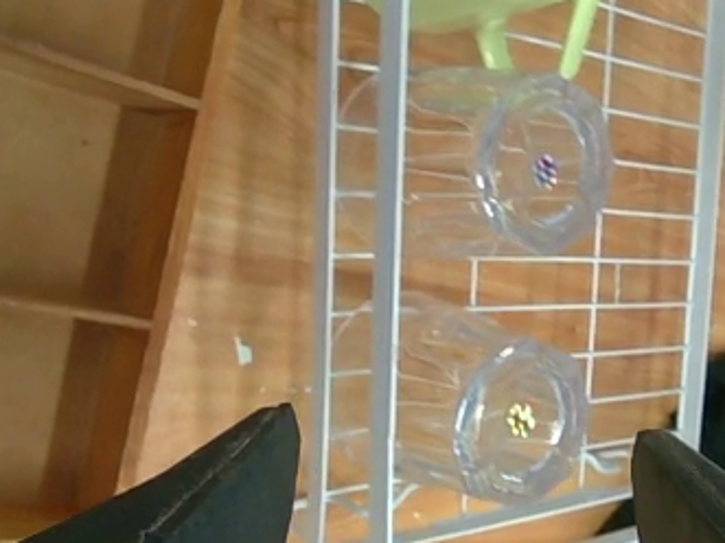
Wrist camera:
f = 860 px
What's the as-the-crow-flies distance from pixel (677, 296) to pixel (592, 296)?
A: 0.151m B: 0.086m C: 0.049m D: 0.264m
B

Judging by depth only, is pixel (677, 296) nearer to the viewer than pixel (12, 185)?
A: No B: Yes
A

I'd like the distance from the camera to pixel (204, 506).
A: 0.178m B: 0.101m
B

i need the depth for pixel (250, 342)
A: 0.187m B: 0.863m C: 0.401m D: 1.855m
C

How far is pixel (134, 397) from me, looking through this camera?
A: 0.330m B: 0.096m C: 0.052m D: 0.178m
A

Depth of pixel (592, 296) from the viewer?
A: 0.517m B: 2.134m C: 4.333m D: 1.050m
A

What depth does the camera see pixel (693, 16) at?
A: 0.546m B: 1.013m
A

